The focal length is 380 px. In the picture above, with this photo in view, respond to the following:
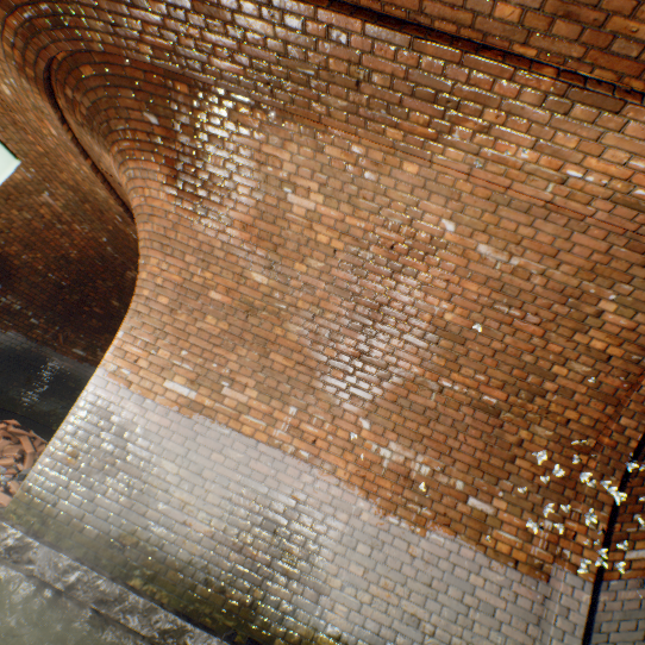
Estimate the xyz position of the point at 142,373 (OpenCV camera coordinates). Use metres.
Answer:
(-1.99, 0.57, 4.33)

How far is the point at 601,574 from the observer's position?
11.1ft

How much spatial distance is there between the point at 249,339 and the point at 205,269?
94cm

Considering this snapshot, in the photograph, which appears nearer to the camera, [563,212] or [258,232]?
[563,212]

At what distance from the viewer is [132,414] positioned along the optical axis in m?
4.17

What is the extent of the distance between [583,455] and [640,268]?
190 centimetres

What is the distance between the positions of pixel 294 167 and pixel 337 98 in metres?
0.89

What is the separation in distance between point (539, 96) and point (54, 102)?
5.18 m

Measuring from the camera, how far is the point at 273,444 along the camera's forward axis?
157 inches

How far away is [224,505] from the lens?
379 centimetres

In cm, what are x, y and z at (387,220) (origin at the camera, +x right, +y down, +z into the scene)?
(62, -95, 360)

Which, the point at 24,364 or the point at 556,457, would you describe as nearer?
the point at 556,457

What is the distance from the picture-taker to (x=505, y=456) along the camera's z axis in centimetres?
375

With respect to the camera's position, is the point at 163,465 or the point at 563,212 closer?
the point at 563,212

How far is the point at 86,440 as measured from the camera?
4.09 m

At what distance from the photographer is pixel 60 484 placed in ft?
12.9

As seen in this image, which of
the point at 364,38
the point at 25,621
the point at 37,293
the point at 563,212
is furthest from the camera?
the point at 37,293

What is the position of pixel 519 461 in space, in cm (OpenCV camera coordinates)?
(202, 143, 372)

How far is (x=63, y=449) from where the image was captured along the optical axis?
4.07 metres

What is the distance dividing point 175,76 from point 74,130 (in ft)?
8.25

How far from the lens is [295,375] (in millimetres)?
4177

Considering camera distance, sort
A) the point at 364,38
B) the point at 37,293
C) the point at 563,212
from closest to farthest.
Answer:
1. the point at 364,38
2. the point at 563,212
3. the point at 37,293

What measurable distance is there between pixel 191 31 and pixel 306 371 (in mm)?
3032
